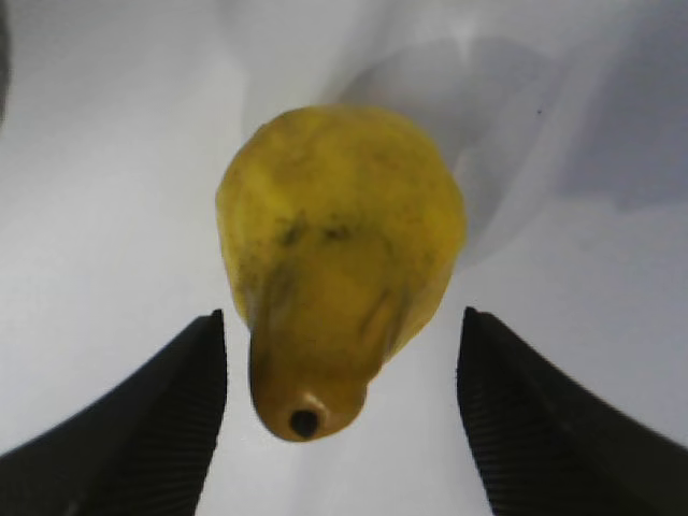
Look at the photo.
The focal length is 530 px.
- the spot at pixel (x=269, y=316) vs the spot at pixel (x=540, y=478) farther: spot at pixel (x=269, y=316)
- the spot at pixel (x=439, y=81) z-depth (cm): 17.2
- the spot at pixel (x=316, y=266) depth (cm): 11.1
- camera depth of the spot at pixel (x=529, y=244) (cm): 18.8
